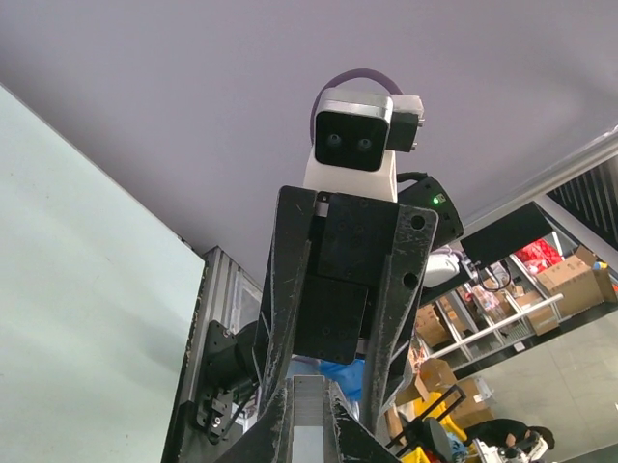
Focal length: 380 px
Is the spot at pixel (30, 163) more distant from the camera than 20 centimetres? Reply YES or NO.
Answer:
YES
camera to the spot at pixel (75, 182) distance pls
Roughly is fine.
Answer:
approx. 48 centimetres
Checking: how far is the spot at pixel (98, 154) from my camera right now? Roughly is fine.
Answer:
approx. 55 centimetres
